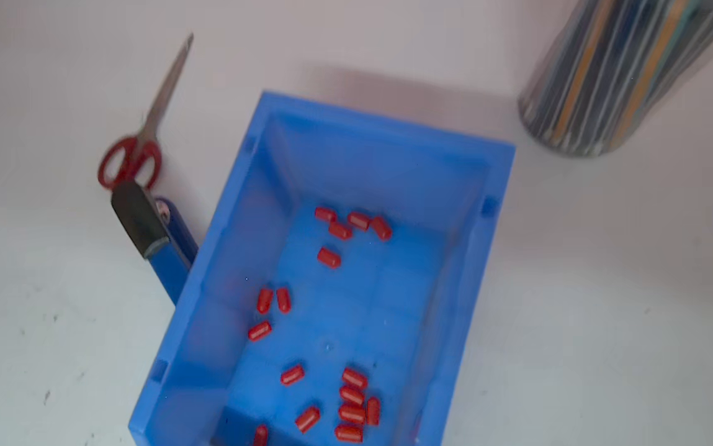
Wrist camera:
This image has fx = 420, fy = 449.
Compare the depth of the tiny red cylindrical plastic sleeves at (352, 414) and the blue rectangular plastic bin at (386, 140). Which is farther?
Of the tiny red cylindrical plastic sleeves at (352, 414) and the blue rectangular plastic bin at (386, 140), the one with the larger depth is the tiny red cylindrical plastic sleeves.
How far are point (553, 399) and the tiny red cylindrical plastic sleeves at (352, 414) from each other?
As the crow flies, point (553, 399) to the tiny red cylindrical plastic sleeves at (352, 414) is 0.139 m.
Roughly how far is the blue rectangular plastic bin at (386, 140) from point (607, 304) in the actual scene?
The 3D distance between the blue rectangular plastic bin at (386, 140) and point (607, 304) comes to 0.202 m.
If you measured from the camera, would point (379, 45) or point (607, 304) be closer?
Comparing point (379, 45) and point (607, 304), the smaller distance from the camera belongs to point (607, 304).
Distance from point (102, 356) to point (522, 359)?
Going straight from point (522, 359) to point (102, 356) covers 0.339 m.
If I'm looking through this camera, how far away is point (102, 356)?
Looking through the camera, point (102, 356) is about 0.328 m away.
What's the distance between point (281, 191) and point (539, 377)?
From point (281, 191) to point (539, 377) it is 0.223 m.
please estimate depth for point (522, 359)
Along the camera's viewing axis, point (522, 359) is 0.321 m out.
